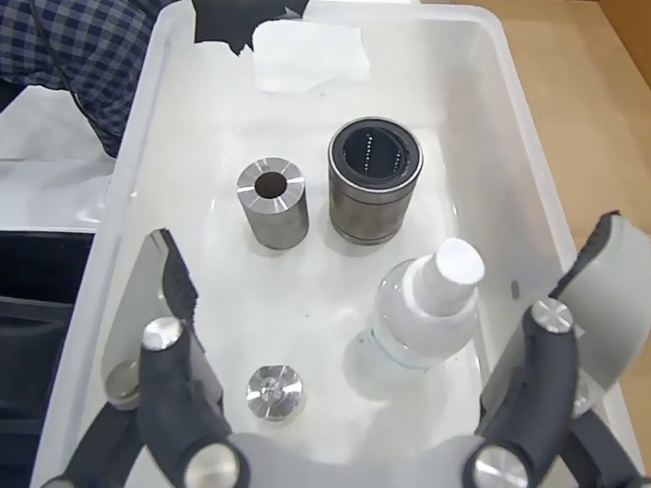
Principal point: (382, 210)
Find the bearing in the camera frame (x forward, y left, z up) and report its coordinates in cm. 19.8, -0.1, 1.3
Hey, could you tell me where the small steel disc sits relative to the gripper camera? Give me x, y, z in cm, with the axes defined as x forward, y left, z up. 17.4, 4.4, -8.0
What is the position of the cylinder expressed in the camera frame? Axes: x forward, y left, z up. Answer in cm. 21.3, 5.5, 0.5
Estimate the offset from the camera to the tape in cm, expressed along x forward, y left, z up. 22.2, 7.6, 11.4
